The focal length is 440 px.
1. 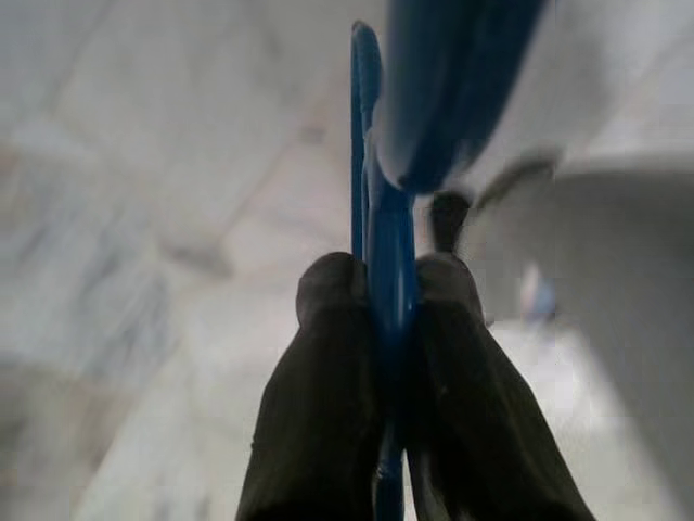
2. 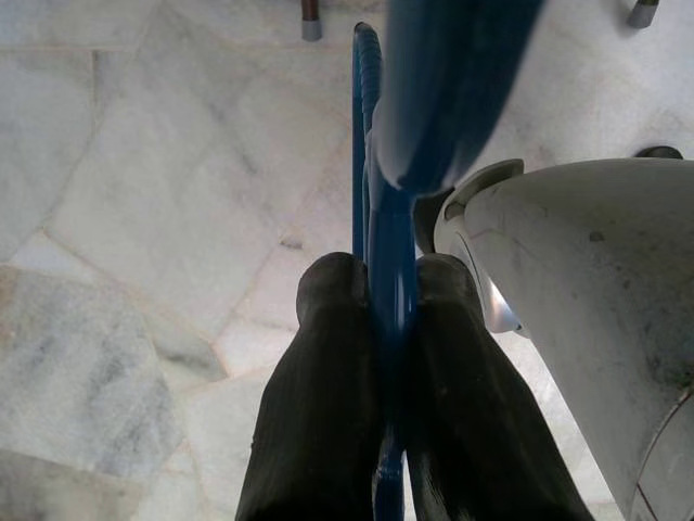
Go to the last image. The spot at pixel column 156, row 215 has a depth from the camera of 64.3 cm.
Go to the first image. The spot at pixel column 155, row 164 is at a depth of 62.4 cm.
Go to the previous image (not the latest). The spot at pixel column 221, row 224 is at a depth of 62.7 cm.
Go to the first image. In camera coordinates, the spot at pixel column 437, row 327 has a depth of 7.0 cm.
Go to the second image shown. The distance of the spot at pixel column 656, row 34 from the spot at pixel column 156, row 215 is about 69.6 cm.
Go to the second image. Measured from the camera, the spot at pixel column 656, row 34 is 53.9 cm away.
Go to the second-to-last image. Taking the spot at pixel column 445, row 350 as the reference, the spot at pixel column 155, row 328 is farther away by 59.6 cm.
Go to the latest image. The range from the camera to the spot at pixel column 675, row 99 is 54.7 cm.
